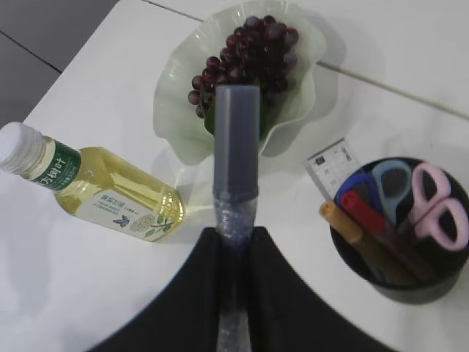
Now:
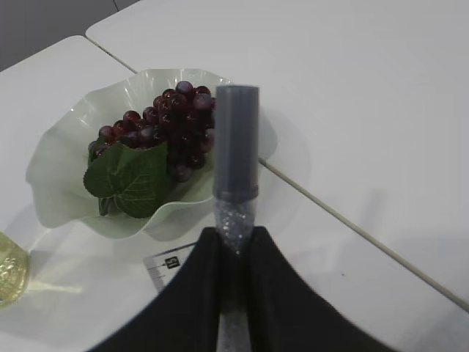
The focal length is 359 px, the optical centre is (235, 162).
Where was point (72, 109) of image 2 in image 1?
[164, 69]
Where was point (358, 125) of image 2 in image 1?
[421, 8]
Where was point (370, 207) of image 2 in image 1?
[446, 82]
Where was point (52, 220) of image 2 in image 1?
[190, 160]
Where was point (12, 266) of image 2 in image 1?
[171, 199]
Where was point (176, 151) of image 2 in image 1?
[263, 81]
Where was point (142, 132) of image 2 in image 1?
[231, 74]
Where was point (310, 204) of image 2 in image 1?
[390, 95]
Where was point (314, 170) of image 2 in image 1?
[387, 63]
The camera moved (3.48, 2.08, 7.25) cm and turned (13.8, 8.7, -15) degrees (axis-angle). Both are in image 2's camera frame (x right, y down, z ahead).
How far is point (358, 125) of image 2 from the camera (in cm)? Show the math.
Match in image 1: (421, 8)
Lens distortion: small
Without the rotation = (421, 8) rotated by (-13.8, -8.7, 15) degrees = (368, 148)
Shift in y = 148 − 125 = 23 px
Pixels from centre = 148 − 162 = -14 px
Depth = (focal length × move down − pixels from centre × move ahead) ÷ shift = (359 × 2.08 − (-14) × 7.25) ÷ 23 = (746.72 − (-101.5)) ÷ 23 = 848.22 ÷ 23 = 36.9 cm
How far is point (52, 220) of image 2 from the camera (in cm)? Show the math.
Match in image 1: (190, 160)
Lens distortion: small
Without the rotation = (190, 160) rotated by (-13.8, -8.7, 15) degrees = (122, 229)
Shift in x = 122 − 52 = 70 px
Pixels from centre = 122 − 235 = -113 px
Depth = (focal length × move right − pixels from centre × move ahead) ÷ shift = (359 × 3.48 − (-113) × 7.25) ÷ 70 = (1249.32 − (-819.25)) ÷ 70 = 2068.57 ÷ 70 = 29.6 cm
